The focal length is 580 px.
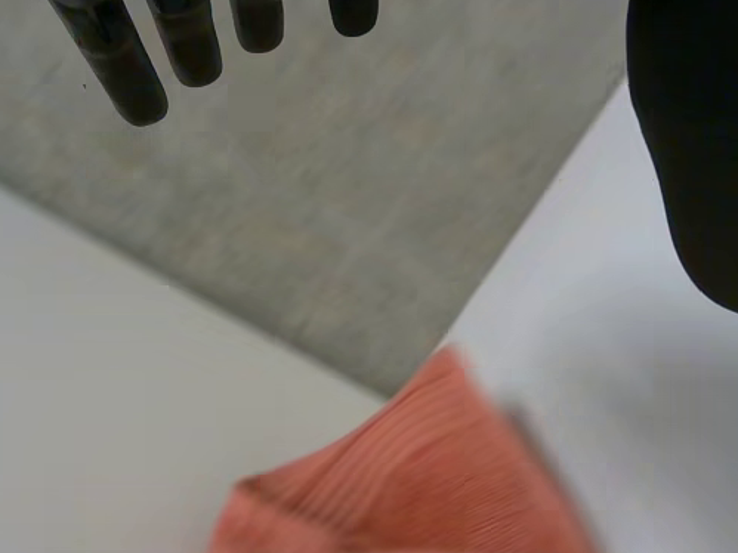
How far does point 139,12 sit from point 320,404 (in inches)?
16.01

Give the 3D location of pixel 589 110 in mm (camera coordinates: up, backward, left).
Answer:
(161, -553, -213)

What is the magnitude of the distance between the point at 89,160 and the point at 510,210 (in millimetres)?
423

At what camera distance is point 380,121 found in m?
0.557

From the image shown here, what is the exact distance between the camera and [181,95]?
0.547m

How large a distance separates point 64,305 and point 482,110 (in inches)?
16.92

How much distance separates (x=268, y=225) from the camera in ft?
1.936

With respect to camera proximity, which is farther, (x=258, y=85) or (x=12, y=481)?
(x=258, y=85)

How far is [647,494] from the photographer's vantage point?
0.951 ft

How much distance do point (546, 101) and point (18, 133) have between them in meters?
0.514

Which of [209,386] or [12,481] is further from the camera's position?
[209,386]

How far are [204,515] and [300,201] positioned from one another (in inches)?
11.64

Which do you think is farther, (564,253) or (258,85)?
(258,85)

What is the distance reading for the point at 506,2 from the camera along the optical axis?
522 millimetres

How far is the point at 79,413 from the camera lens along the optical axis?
46.7cm

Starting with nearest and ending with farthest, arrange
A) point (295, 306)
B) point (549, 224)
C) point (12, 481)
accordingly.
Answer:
1. point (12, 481)
2. point (549, 224)
3. point (295, 306)

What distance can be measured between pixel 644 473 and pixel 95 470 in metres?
0.383

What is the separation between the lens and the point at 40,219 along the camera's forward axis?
22.63 inches

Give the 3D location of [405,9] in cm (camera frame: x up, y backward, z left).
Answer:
(24.6, -52.4, -3.4)

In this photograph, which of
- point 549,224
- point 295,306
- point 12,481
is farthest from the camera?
point 295,306

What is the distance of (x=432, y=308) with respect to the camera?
62.1 cm

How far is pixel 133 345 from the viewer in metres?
0.535

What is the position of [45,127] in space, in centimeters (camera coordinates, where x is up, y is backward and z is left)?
(14.5, -55.7, 31.5)
